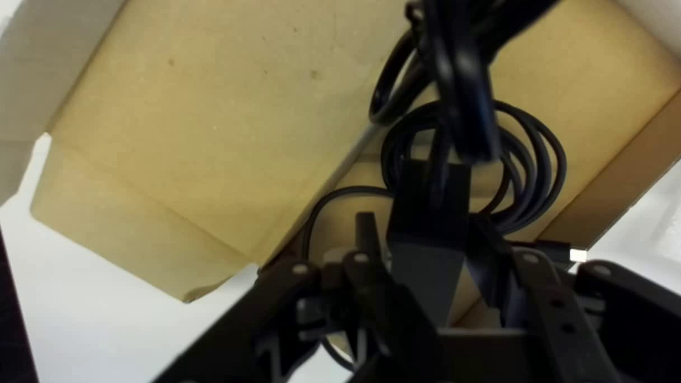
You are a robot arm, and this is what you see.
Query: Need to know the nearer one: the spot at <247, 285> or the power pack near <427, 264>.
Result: power pack near <427, 264>
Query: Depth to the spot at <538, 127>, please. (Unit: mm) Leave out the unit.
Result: 204
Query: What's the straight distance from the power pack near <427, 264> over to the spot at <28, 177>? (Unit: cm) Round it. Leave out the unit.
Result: 26
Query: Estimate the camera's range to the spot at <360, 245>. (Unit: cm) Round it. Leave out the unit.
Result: 14
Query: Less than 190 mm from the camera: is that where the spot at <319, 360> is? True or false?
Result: false
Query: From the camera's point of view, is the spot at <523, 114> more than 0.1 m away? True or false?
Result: true
